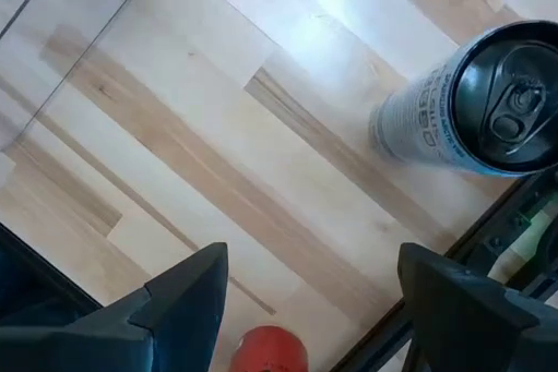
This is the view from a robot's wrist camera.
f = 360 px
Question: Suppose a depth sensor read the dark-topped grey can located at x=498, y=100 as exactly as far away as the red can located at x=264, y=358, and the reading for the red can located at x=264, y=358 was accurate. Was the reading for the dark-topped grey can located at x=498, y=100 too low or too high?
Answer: Too high

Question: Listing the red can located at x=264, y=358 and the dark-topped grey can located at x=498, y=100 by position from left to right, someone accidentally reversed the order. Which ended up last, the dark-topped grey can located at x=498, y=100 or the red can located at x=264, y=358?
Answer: The red can

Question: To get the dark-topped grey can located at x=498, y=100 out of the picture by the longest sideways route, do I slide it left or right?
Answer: Left

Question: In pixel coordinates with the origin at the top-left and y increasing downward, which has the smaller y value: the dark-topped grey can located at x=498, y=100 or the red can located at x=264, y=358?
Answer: The dark-topped grey can

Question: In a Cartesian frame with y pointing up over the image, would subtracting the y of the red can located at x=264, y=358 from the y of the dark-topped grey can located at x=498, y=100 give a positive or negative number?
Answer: Positive

